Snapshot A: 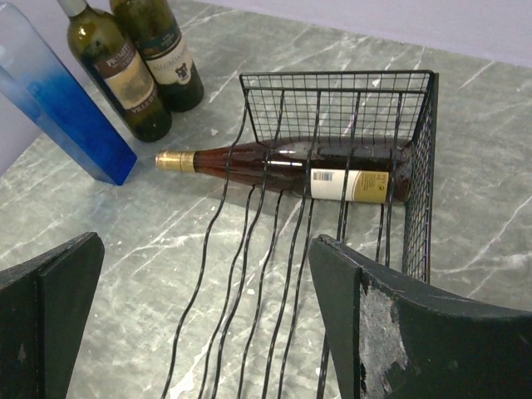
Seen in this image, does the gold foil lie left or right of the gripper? Left
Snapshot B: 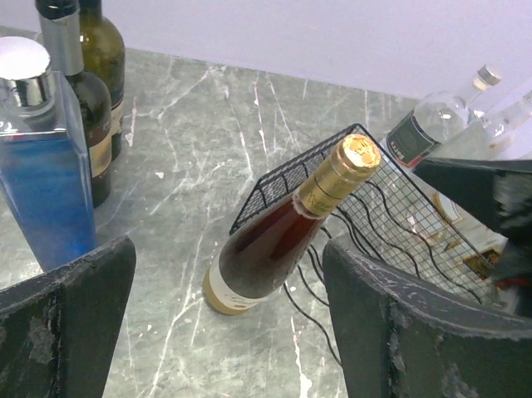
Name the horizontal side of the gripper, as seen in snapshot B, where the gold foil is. Right
